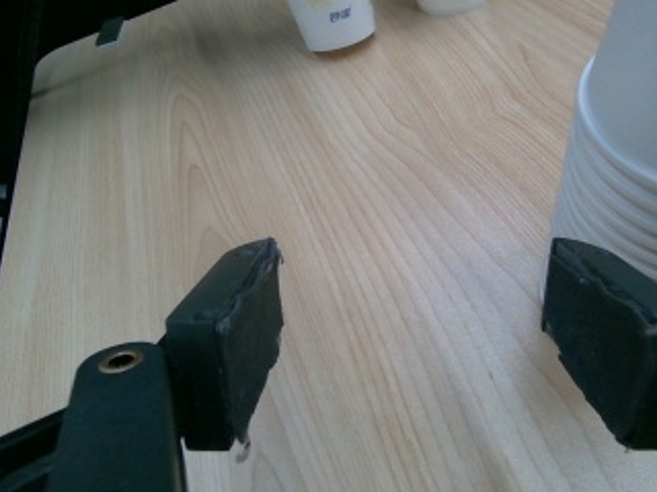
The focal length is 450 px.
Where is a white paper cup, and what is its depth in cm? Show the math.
Location: (333, 21)
Edges: (298, 25), (374, 25)
Apparent size = 374 - 298 = 76 px
True size ≈ 5.4 cm
Distance from the camera = focal length · true size / apparent size = 450 · 5.4 / 76 = 32.0 cm
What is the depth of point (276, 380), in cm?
18.8
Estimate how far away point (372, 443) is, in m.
0.166
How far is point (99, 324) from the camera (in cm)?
22.4
